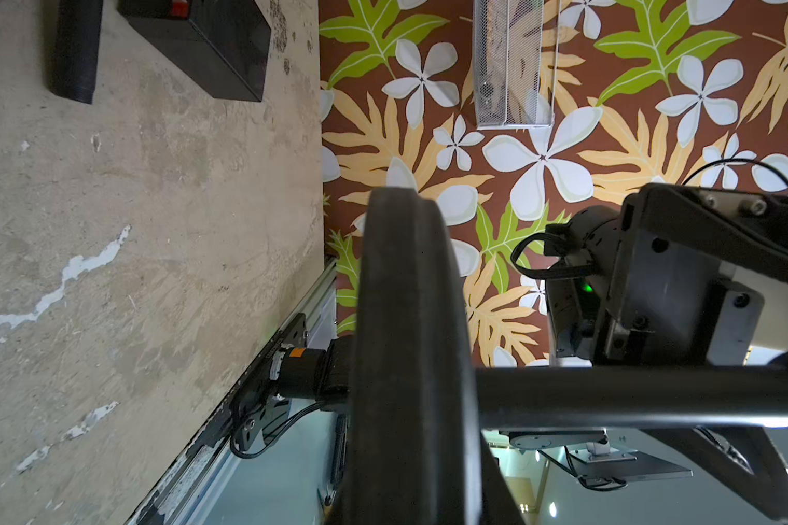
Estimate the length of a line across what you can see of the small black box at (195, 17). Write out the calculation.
Real size ≈ 11.1 cm
Edge pixels: (120, 11), (268, 24)
Size in the image = √((268 - 120)² + (24 - 11)²) = 149 px
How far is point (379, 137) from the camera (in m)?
0.69
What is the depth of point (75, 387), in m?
0.21
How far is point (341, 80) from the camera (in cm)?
66.5
